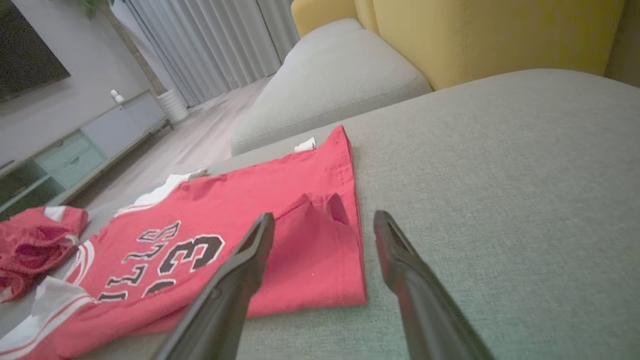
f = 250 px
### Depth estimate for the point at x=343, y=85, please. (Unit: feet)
2.1

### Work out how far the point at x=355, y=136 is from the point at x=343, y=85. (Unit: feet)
1.2

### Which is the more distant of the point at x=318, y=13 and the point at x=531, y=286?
point at x=318, y=13

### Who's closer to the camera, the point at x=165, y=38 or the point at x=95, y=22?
point at x=95, y=22

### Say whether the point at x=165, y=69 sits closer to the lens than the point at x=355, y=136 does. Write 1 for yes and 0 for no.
0

